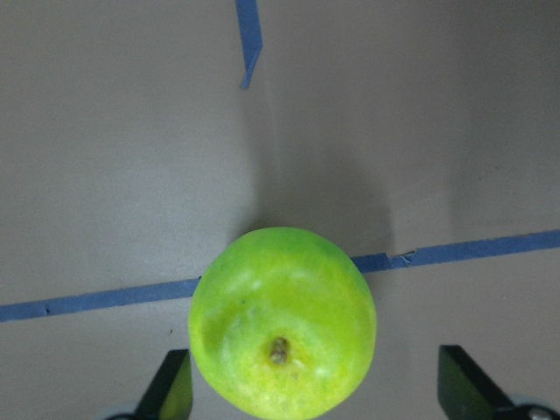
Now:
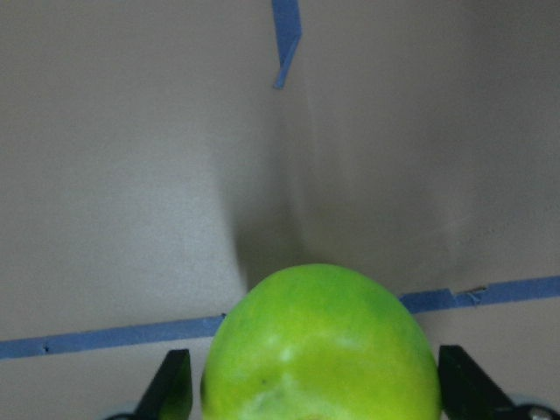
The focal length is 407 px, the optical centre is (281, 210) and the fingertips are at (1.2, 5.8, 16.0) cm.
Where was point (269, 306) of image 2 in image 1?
[244, 250]
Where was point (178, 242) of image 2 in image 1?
[163, 216]
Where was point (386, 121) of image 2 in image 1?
[331, 116]
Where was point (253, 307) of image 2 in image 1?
[232, 253]
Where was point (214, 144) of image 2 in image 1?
[192, 133]
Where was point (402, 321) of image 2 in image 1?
[346, 261]
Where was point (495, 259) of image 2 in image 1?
[421, 228]
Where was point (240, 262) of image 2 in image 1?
[214, 232]
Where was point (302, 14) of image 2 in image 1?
[262, 30]
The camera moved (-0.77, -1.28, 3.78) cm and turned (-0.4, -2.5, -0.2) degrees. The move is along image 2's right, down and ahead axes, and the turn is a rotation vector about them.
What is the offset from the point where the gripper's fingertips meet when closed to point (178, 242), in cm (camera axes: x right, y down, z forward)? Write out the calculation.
Match in image 1: (163, 216)
Lens distortion: small
With the camera's turn undone = (163, 216) rotated by (0.4, 2.5, 0.2) degrees = (182, 213)
Disparity in y = 213 - 242 = -29 px
Pixels from centre = 213 - 210 = 3 px
Depth = (focal length × move down - pixels from centre × move ahead) / disparity = (407 × (-1.28) - 3 × 3.78) / (-29) = (-520.96 - 11.34) / (-29) = -532.3 / (-29) = 18.4 cm
Right of the camera = (x - centre x) × depth / focal length = (178 - 281) × 18.4 / 407 = -4.7 cm
Down from the camera = (y - centre y) × depth / focal length = (242 - 210) × 18.4 / 407 = 1.4 cm
From the fingertips = (right, down, depth) - fingertips = (-4.7, 1.4, 18.4) - (1.2, 5.8, 16.0) = (-5.9, -4.4, 2.4) cm
Between the fingers? no
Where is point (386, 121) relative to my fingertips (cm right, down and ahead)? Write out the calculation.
Match in image 1: (331, 116)
Lens distortion: small
With the camera's turn undone = (331, 116) rotated by (0.4, 2.5, 0.2) degrees = (350, 113)
Disparity in x = 350 - 386 = -36 px
Pixels from centre = 350 - 281 = 69 px
Depth = (focal length × move right - pixels from centre × move ahead) / disparity = (407 × (-0.77) - 69 × 3.78) / (-36) = (-313.39 - 260.82) / (-36) = -574.21 / (-36) = 16.0 cm
Right of the camera = (x - centre x) × depth / focal length = (386 - 281) × 16.0 / 407 = 4.1 cm
Down from the camera = (y - centre y) × depth / focal length = (121 - 210) × 16.0 / 407 = -3.5 cm
From the fingertips = (right, down, depth) - fingertips = (4.1, -3.5, 16.0) - (1.2, 5.8, 16.0) = (2.9, -9.3, 0.0) cm
Between the fingers? no
